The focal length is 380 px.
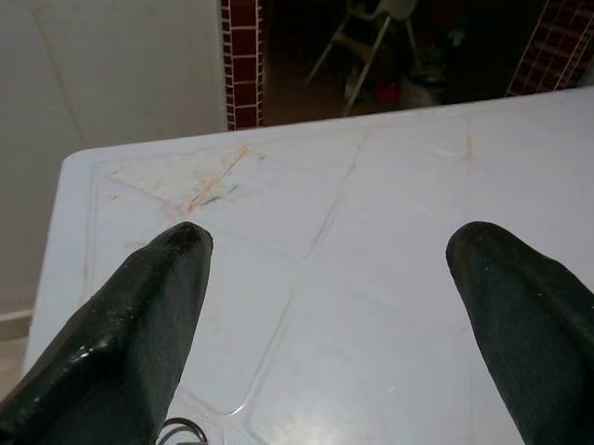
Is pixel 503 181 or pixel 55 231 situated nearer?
pixel 55 231

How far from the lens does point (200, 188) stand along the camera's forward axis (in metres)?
0.341

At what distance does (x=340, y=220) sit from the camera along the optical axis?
1.038ft

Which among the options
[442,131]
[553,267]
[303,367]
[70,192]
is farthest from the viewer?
[442,131]

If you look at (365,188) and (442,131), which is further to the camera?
(442,131)

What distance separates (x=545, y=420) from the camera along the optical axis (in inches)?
2.63

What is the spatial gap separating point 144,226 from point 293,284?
12.9cm

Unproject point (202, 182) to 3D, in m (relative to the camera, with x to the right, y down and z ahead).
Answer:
(-0.085, -0.032, 0.348)

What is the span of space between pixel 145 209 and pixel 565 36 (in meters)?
1.163

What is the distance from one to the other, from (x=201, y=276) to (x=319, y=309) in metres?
0.162

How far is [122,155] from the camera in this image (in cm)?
37.7

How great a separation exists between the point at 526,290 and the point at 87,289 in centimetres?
25.5

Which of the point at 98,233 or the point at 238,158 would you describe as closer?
the point at 98,233

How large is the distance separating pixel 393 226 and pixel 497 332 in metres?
0.237

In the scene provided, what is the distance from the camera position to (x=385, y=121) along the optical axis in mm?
462

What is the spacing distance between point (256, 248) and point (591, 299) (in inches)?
9.24

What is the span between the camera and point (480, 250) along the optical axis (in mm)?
88

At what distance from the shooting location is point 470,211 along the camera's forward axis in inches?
13.18

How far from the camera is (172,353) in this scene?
0.246ft

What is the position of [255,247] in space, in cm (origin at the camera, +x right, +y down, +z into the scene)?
(-3.0, 2.3, 28.7)

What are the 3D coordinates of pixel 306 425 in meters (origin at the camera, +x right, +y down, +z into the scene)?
(0.006, 0.105, 0.190)

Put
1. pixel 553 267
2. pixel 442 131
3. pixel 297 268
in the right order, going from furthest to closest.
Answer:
pixel 442 131 → pixel 297 268 → pixel 553 267

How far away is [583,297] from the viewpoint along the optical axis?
0.217 ft
